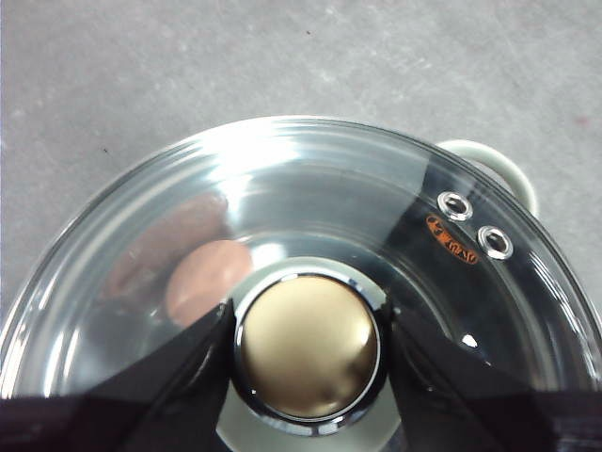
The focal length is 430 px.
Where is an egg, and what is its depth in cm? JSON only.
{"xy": [206, 281], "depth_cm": 23.3}
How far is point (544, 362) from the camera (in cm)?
18.9
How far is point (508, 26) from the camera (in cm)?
45.1
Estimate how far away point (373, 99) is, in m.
0.405
